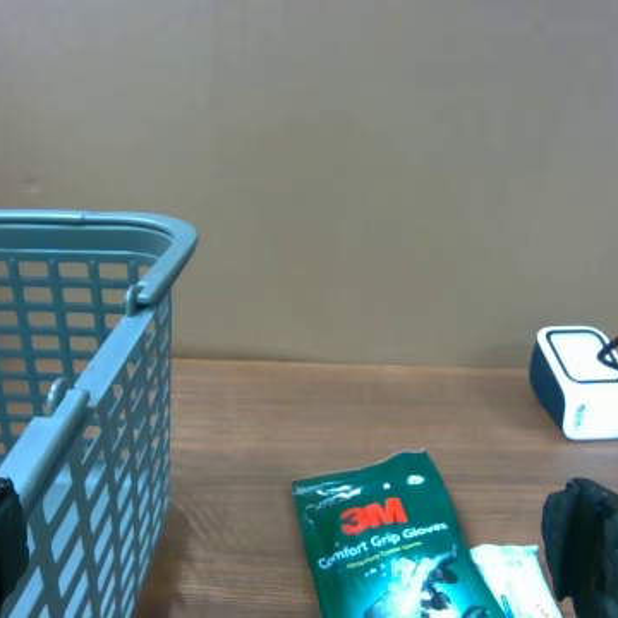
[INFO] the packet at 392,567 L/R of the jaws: Right.
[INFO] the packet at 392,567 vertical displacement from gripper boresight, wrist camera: Down by 30 cm.
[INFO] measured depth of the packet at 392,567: 44 cm.
